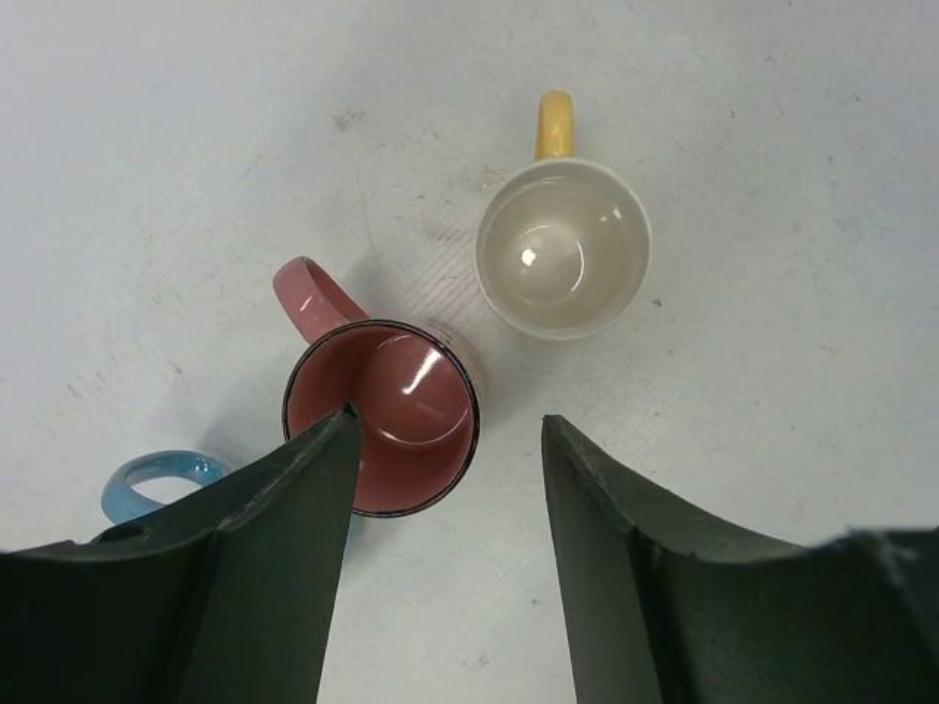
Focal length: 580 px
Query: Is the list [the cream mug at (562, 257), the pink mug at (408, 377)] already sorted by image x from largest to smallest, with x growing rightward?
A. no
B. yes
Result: B. yes
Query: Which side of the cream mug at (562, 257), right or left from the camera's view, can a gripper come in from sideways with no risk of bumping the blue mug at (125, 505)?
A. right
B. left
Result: A. right
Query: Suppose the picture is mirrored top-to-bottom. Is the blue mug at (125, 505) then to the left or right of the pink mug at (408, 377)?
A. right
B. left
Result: B. left
